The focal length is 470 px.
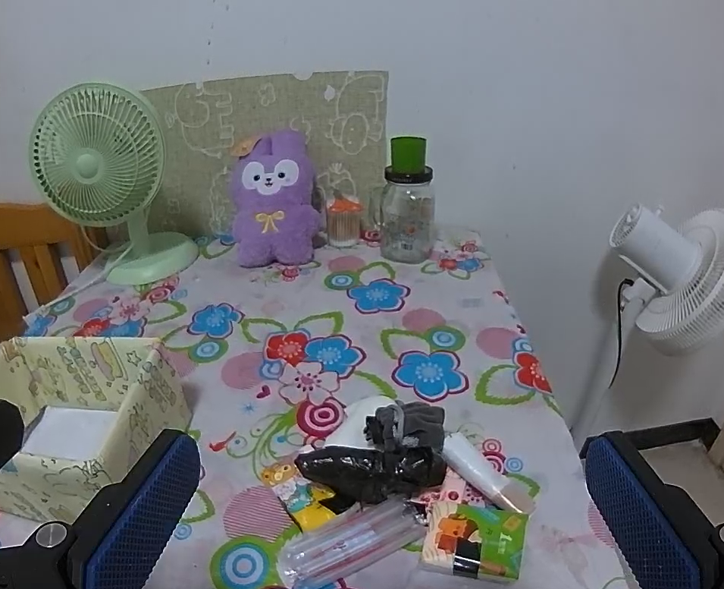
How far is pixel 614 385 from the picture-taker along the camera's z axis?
1.052 m

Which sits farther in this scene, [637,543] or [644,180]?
[644,180]

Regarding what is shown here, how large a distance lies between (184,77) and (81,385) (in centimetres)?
55.1

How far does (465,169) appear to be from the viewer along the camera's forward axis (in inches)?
31.18

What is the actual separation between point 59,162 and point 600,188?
3.028 ft

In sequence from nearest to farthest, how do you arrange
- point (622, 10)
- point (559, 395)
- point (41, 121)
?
point (41, 121)
point (622, 10)
point (559, 395)

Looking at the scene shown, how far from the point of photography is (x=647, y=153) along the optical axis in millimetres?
759

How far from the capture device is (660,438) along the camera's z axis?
1.174 meters

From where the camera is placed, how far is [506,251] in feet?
2.850

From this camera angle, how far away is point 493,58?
27.24 inches

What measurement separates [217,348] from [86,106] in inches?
14.86

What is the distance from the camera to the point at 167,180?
798mm

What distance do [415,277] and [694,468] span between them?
1.180m

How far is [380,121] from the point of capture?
75.3 centimetres

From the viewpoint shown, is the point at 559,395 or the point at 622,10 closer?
the point at 622,10

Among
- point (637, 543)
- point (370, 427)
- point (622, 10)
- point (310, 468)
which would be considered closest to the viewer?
point (637, 543)

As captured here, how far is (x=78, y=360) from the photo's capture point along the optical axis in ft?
1.299

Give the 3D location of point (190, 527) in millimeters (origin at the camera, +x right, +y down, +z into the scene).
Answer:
(-142, 187, 328)

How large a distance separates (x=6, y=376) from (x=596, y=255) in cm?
99.3

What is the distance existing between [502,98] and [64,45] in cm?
81.4

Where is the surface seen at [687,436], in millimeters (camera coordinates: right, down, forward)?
(1029, 451, 1176)

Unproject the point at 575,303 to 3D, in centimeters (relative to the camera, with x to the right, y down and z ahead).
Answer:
(45.3, 1.9, 92.5)

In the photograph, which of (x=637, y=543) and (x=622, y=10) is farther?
(x=622, y=10)
